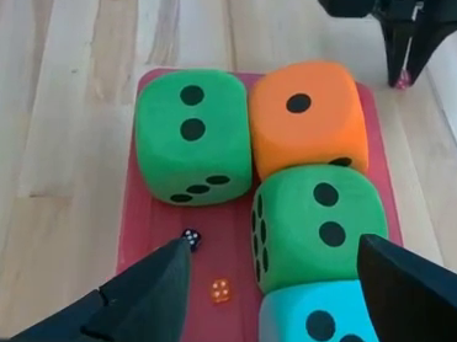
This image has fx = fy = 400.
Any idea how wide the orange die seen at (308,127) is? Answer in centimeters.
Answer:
About 7.8 centimeters, judging by the image.
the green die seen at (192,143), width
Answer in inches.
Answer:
I'd say 3.0 inches.
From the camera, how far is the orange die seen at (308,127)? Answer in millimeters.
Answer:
Maybe 272 millimeters.
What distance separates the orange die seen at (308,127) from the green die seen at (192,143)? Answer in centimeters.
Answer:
About 7.9 centimeters, straight-line.
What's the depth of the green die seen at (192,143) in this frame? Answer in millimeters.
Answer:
That's 266 millimeters.
